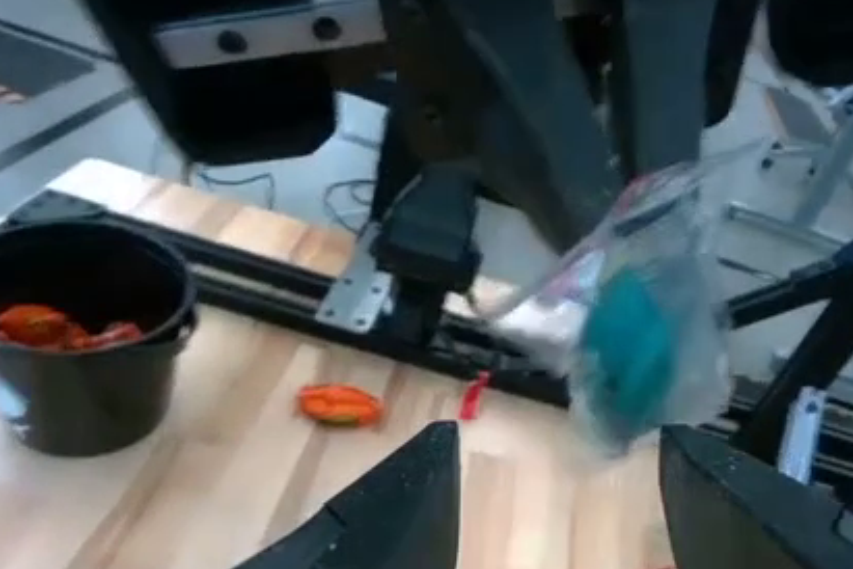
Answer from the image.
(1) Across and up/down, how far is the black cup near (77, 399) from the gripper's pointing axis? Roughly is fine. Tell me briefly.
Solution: You'd move 28 cm to the left and 13 cm down.
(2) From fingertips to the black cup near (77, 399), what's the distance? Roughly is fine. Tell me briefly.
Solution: The black cup sits 43 cm from the gripper's fingertips.
